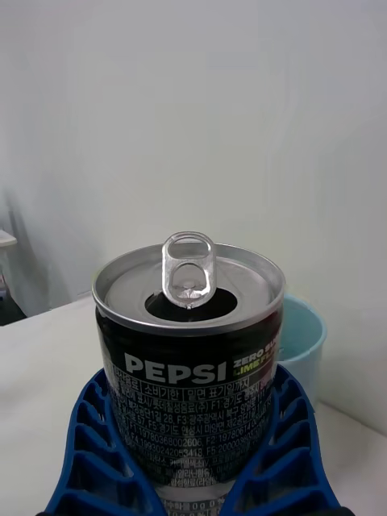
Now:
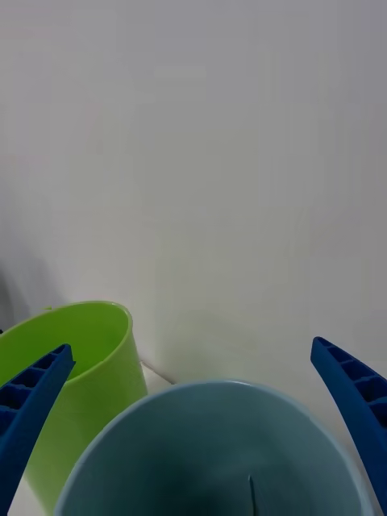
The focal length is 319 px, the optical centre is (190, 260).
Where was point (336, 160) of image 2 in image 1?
[328, 171]
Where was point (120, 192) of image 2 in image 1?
[184, 188]
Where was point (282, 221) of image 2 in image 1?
[296, 207]
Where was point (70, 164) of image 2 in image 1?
[144, 167]
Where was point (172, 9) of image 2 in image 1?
[239, 79]
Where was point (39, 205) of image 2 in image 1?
[105, 199]
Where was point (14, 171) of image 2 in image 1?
[88, 171]
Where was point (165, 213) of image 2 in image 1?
[217, 203]
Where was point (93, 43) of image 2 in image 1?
[180, 89]
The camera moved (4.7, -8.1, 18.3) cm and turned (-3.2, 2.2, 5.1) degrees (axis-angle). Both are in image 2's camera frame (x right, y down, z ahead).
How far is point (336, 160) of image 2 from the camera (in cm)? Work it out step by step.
Match in image 1: (328, 171)
Lens distortion: small
Corrected for the turn = (328, 171) rotated by (3.2, -2.2, -5.1) degrees = (307, 142)
Parallax in x = 307 − 336 = -29 px
Pixels from centre = 307 − 190 = 117 px
Depth = (focal length × move right − pixels from centre × move ahead) ÷ parallax = (319 × 4.7 − 117 × 18.3) ÷ (-29) = (1499.3 − 2141.1) ÷ (-29) = -641.8 ÷ (-29) = 22.1 cm
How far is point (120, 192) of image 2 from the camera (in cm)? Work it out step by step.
Match in image 1: (184, 188)
Lens distortion: small
Corrected for the turn = (184, 188) rotated by (3.2, -2.2, -5.1) degrees = (164, 170)
Parallax in x = 164 − 120 = 44 px
Pixels from centre = 164 − 190 = -26 px
Depth = (focal length × move right − pixels from centre × move ahead) ÷ parallax = (319 × 4.7 − (-26) × 18.3) ÷ 44 = (1499.3 − (-475.8)) ÷ 44 = 1975.1 ÷ 44 = 44.9 cm
